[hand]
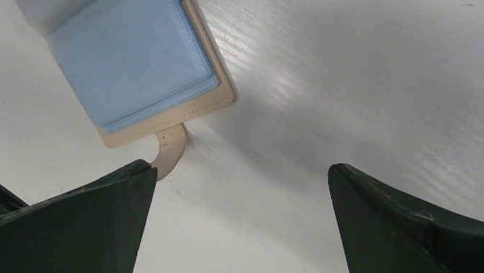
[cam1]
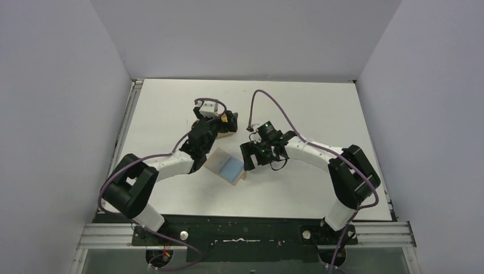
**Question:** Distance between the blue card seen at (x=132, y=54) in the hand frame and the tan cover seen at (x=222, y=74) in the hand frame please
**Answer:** Around 2.2 inches

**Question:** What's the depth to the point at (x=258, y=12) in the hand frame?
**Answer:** Around 5.9 inches

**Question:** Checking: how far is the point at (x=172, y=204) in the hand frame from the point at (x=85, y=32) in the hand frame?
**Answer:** Around 5.0 inches

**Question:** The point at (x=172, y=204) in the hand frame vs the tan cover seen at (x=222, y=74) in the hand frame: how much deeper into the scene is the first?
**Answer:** Around 2.1 inches

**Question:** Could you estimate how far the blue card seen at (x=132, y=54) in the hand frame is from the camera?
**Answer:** Around 7.0 inches

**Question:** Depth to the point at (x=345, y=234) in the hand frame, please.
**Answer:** Around 5.0 inches

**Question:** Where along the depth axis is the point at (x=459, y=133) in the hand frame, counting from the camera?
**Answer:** Around 5.7 inches

